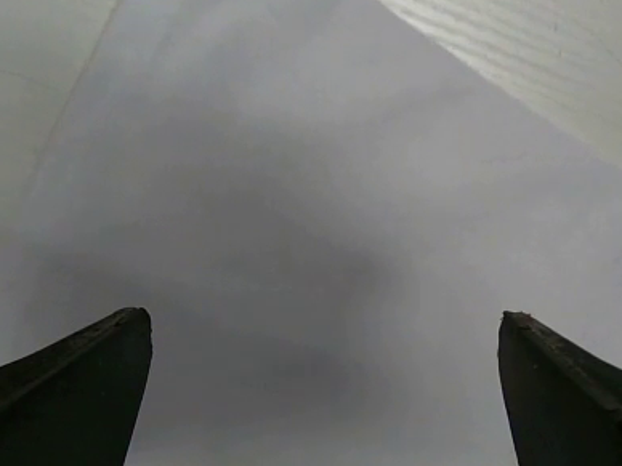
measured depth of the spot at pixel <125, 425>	0.136 m
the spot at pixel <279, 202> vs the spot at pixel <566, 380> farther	the spot at pixel <279, 202>
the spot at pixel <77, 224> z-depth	0.212 m
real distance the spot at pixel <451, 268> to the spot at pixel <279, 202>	0.066 m
